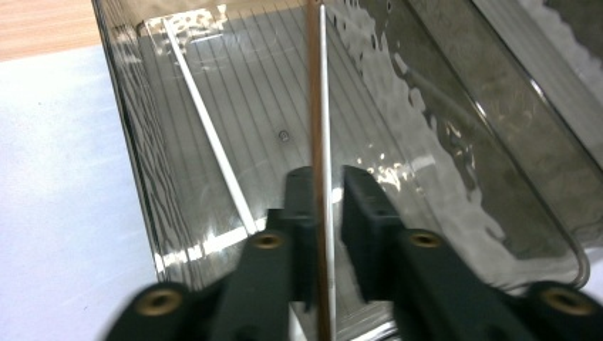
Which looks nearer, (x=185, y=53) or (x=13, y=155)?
(x=13, y=155)

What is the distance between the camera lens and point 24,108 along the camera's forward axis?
0.198 m

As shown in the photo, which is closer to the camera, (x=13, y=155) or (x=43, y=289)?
(x=43, y=289)

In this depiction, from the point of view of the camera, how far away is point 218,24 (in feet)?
0.783

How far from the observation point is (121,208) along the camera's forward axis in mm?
182

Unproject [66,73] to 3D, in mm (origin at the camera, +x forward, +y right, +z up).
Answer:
(211, -162, 68)

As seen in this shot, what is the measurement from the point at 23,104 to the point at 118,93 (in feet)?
0.418

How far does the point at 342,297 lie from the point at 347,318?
1.2 centimetres

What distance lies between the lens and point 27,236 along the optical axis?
6.70 inches

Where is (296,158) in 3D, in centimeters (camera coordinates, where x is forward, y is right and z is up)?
(20.5, -0.3, 0.8)

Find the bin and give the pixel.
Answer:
(498,176)

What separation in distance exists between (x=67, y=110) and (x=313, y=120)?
0.163m

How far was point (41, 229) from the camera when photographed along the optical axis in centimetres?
17.2

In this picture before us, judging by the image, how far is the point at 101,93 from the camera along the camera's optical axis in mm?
208

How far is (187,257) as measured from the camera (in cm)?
17.4

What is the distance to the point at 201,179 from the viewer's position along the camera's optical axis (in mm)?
192

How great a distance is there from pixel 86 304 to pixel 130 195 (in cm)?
6.2
